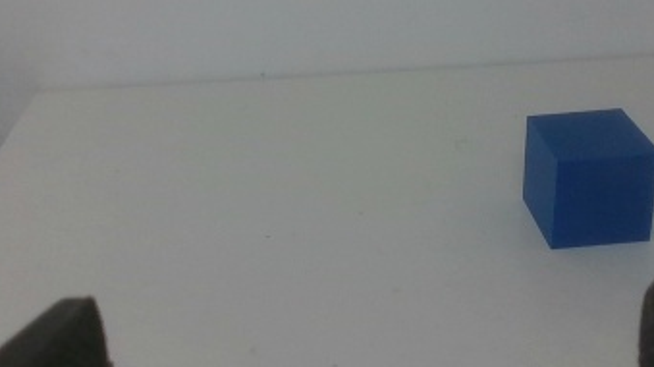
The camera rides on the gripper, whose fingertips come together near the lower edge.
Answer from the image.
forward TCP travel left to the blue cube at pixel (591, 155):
29.0 cm
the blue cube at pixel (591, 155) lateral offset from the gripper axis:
Right: 11.2 cm
